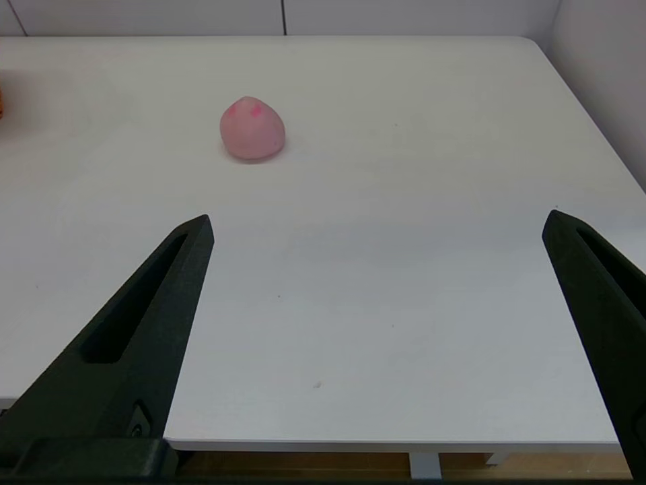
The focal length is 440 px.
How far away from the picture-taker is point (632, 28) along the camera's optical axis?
17.56 inches

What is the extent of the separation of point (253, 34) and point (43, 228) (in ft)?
1.438

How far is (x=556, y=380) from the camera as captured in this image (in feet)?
0.867

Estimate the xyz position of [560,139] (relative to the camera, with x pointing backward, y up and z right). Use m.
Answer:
(-0.453, 0.110, 0.253)

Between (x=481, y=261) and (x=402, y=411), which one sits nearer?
(x=402, y=411)

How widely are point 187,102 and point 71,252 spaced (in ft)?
0.816

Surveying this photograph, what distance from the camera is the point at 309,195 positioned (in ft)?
1.307

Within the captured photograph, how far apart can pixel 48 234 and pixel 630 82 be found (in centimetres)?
58.5

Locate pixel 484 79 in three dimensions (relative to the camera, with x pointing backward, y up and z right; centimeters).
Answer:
(-55.1, 20.9, 20.7)

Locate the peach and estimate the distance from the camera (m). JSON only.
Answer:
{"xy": [251, 128], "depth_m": 0.418}

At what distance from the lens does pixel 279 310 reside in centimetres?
31.0

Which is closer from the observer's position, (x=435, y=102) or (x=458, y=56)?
(x=435, y=102)

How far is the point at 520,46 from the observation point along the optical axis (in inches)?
24.50

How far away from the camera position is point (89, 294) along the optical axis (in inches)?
12.85

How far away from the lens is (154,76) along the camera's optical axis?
1.915 feet

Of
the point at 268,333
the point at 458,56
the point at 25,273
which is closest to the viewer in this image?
the point at 268,333

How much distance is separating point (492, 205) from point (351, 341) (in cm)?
18.7

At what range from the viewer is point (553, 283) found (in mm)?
318
